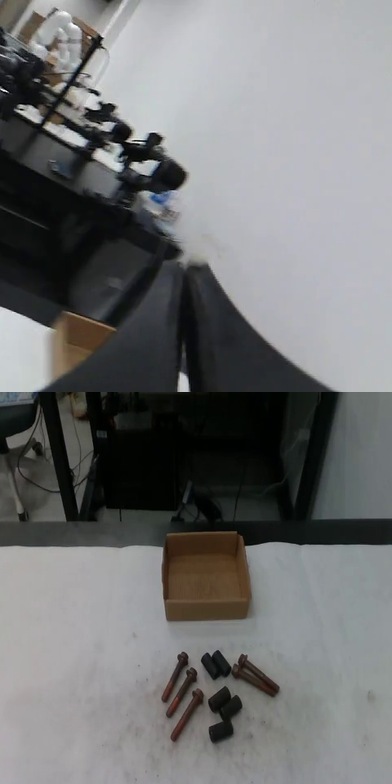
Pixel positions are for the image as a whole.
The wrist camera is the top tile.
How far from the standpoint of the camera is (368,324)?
2.698 feet

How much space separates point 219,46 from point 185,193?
77.9cm

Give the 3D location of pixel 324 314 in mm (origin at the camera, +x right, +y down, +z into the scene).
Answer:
(276, 255, 903)

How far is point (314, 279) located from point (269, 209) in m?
0.278

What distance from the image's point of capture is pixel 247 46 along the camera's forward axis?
169.2 cm

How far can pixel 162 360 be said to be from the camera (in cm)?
7.0

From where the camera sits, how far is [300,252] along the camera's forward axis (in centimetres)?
102.5

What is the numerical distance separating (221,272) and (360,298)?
47.1 cm

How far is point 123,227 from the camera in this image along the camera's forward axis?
141.1cm

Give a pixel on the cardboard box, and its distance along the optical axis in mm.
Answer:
(77, 340), 585 mm

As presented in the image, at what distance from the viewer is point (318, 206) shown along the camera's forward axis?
1036 mm

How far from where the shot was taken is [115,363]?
6.8cm

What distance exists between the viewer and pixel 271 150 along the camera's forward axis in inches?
50.71

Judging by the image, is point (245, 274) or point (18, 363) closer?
point (18, 363)

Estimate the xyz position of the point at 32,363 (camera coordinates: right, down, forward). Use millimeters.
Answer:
(-198, 202, 491)

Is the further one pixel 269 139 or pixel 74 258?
pixel 74 258

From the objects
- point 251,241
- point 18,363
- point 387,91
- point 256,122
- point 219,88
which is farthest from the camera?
point 219,88

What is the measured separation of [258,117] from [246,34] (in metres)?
0.533
